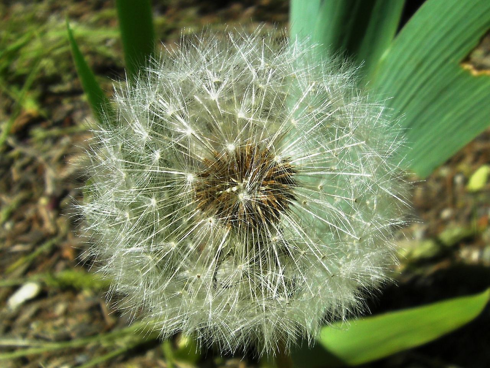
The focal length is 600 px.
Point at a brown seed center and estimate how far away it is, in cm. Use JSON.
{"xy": [245, 187], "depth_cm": 9.2}
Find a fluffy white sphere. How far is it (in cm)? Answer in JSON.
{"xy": [244, 191], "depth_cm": 9.1}
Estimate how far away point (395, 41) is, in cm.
9.3
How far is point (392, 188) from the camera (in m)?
0.090
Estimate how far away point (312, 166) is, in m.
0.092
